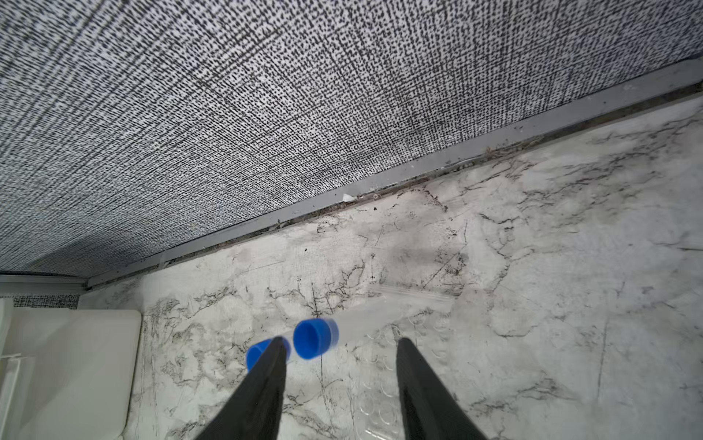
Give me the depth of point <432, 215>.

25.5 centimetres.

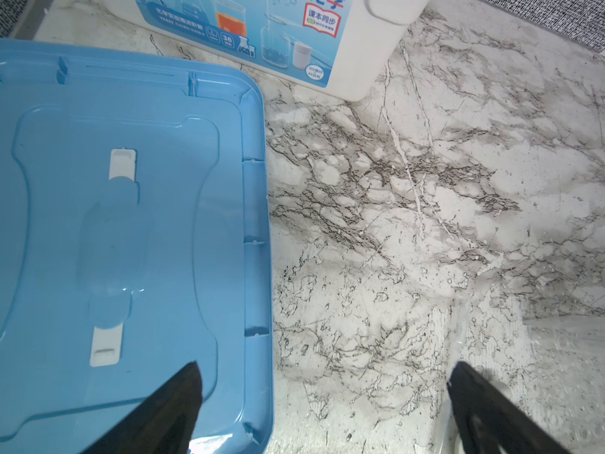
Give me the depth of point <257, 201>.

24.7 centimetres.

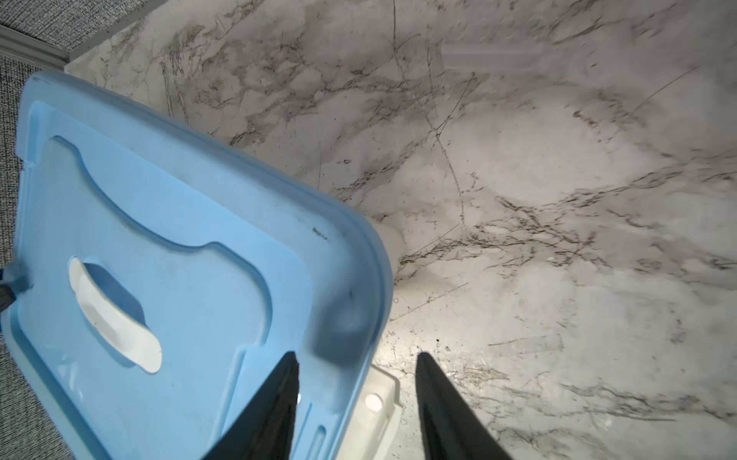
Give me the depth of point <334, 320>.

10.5 centimetres.

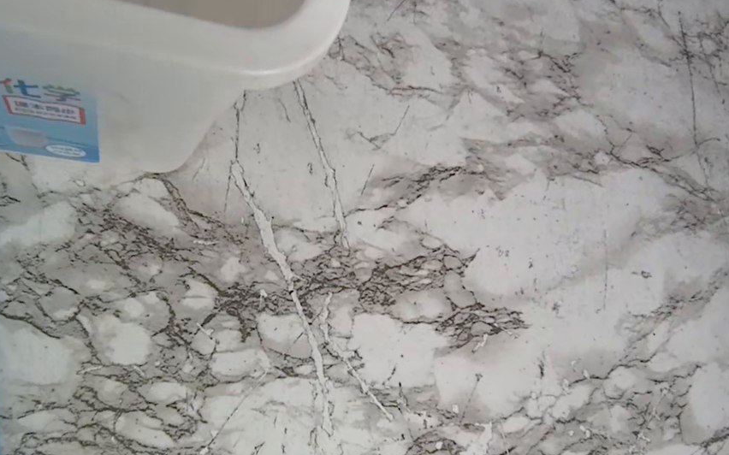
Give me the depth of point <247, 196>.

33.0 centimetres.

